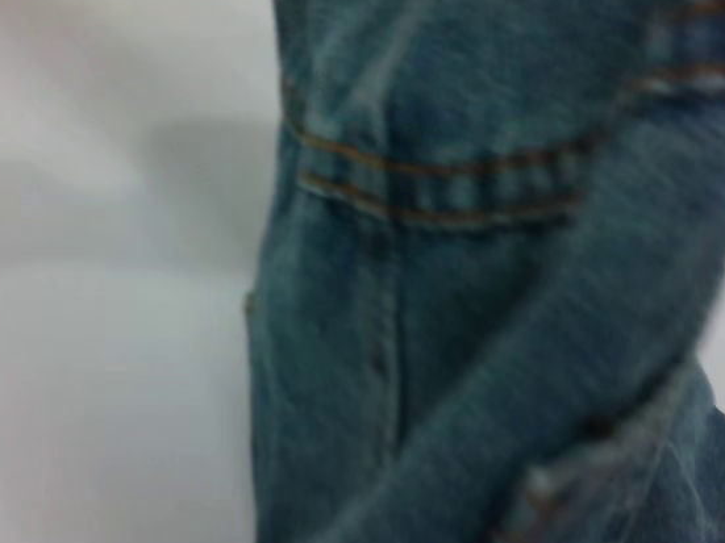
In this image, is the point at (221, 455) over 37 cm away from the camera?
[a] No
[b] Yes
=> [a] No
